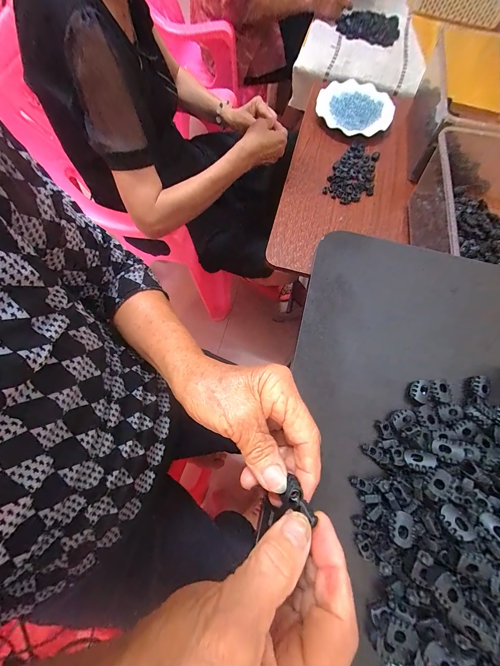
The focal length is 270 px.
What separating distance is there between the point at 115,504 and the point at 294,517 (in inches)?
7.75

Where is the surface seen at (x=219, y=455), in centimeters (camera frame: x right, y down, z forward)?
(-8.6, 34.5, 75.7)

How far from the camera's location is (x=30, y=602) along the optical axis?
0.23 meters

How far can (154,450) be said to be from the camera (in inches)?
11.82

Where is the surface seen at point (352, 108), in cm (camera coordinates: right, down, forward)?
(25.0, -54.4, 65.0)

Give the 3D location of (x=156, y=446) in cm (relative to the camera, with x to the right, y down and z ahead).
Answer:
(-10.5, 12.8, 30.3)

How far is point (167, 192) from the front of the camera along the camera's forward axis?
512 millimetres

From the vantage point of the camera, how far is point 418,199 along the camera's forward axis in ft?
1.76

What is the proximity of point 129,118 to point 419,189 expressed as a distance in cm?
55.7

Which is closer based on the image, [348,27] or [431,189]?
[431,189]

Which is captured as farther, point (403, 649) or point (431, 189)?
point (431, 189)

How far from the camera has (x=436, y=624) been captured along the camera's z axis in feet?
0.59

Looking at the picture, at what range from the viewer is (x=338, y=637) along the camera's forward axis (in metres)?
0.12

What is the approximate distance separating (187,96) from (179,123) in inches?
2.50

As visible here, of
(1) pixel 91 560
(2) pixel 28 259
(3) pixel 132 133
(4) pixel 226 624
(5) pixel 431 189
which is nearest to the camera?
(4) pixel 226 624

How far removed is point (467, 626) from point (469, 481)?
8.5 cm

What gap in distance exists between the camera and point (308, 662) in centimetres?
11.4

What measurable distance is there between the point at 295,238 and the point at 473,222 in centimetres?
33.1

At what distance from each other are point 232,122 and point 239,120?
2.1 centimetres

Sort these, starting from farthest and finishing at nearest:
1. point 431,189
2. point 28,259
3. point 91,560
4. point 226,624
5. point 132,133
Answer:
1. point 431,189
2. point 132,133
3. point 91,560
4. point 28,259
5. point 226,624

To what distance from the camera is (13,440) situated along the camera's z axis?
0.17 m

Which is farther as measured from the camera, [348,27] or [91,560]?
[348,27]

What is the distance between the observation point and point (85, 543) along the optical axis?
242 millimetres
